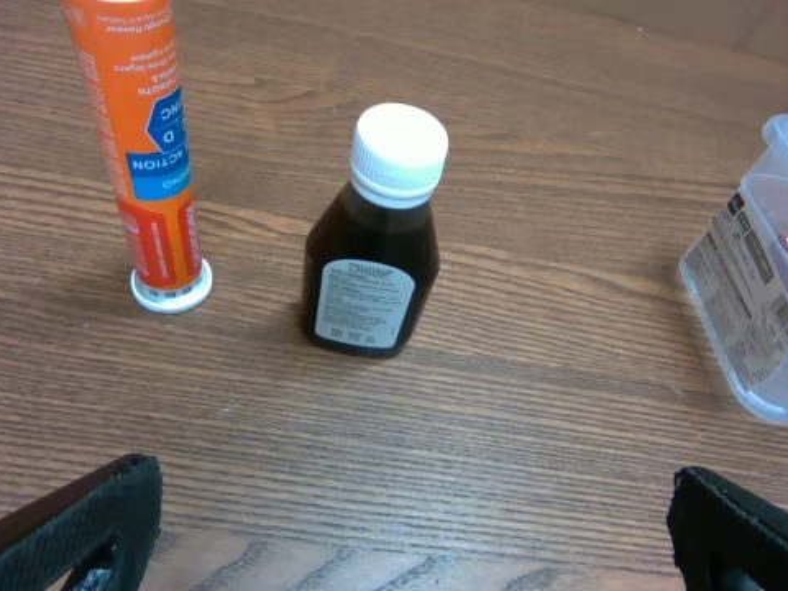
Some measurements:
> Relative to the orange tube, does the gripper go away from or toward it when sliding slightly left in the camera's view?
toward
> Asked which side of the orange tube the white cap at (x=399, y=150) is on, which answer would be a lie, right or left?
left
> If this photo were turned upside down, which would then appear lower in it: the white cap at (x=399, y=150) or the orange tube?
the orange tube
